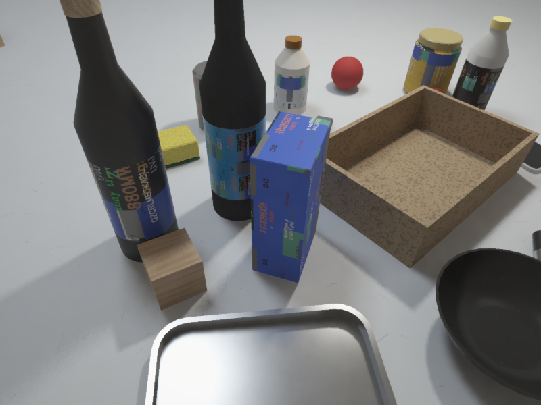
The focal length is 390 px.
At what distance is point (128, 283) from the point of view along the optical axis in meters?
0.463

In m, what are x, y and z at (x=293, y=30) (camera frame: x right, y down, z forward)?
(0.065, -0.479, 1.081)

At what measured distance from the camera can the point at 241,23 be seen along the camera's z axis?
0.388 meters

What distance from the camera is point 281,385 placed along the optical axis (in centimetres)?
37.7

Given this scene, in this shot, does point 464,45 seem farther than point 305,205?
Yes

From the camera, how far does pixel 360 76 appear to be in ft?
2.603

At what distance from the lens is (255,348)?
404mm

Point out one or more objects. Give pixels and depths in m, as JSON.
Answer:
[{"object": "bottle", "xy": [291, 77], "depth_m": 0.694}, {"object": "jar", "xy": [433, 59], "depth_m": 0.739}, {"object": "cube", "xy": [173, 268], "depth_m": 0.412}]

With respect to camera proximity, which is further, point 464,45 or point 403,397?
point 464,45

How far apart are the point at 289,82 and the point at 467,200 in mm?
367

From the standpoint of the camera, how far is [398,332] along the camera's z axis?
0.423 m

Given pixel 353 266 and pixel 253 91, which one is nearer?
pixel 253 91

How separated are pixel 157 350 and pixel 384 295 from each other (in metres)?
0.259

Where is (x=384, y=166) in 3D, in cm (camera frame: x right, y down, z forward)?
(18.6, -5.9, 63.3)

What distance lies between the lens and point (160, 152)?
41.8 cm

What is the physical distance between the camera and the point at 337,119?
29.19 inches

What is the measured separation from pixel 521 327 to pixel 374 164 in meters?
0.309

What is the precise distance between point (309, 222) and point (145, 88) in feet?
1.851
